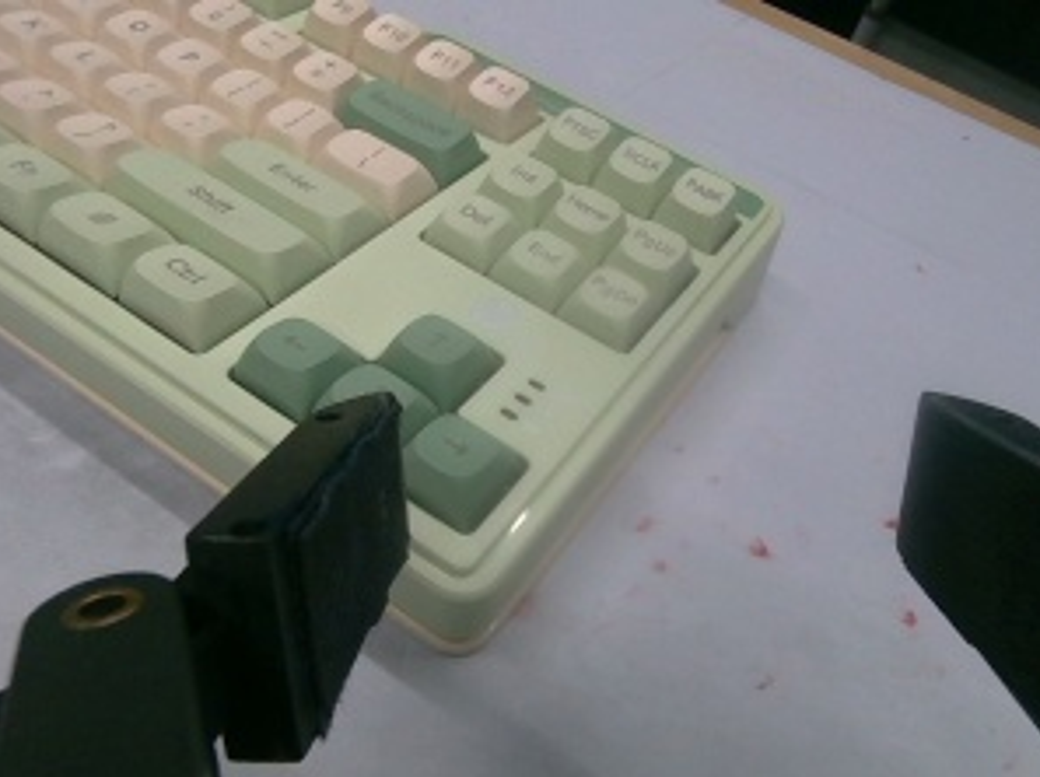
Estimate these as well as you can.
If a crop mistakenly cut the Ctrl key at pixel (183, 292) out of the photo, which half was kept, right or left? right
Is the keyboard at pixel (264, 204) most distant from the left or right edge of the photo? right
